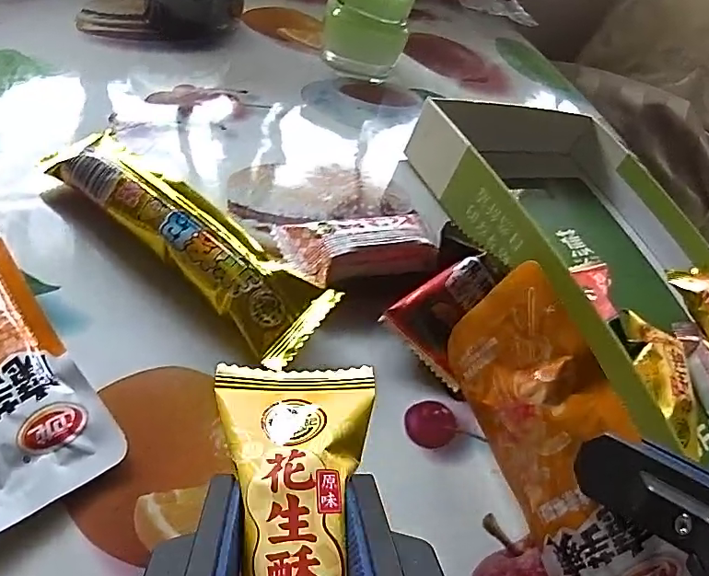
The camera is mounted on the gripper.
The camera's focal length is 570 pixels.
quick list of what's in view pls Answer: wrapped snacks, orange pouches, open box, green glass container, patterned tabletop, gripper jaws
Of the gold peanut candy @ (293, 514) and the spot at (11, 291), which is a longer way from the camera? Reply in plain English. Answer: That's the spot at (11, 291).
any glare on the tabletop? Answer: Yes, bright light is reflecting off the glossy surface, mostly toward the back.
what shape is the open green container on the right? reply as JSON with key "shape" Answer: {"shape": "rectangular"}
